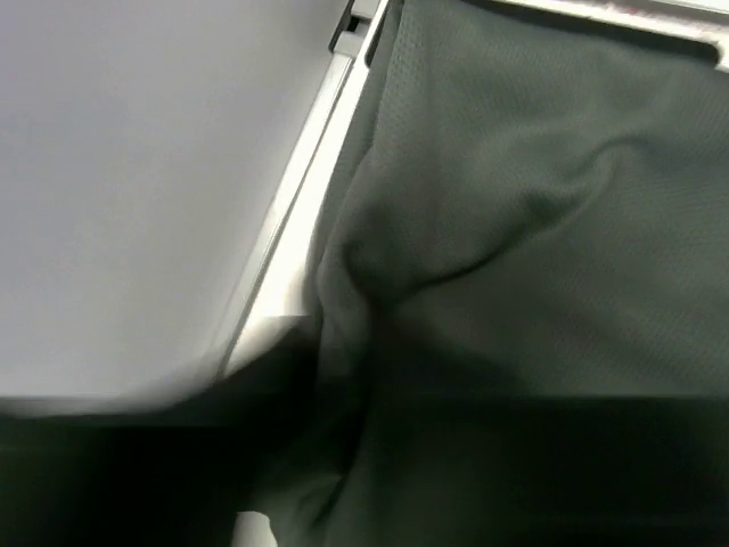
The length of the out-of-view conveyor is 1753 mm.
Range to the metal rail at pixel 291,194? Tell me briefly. About 19.1 centimeters from the camera.
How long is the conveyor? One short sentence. The conveyor is 1753 mm long.
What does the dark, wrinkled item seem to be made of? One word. Fabric
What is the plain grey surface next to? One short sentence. The plain grey surface is next to a pale strip, with the dark cloth on the other side of it.
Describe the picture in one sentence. A dark greyish-green, wrinkled cloth lies beside a plain grey surface with a pale metallic-looking edge, and the lower part of the image is dark and blurred.
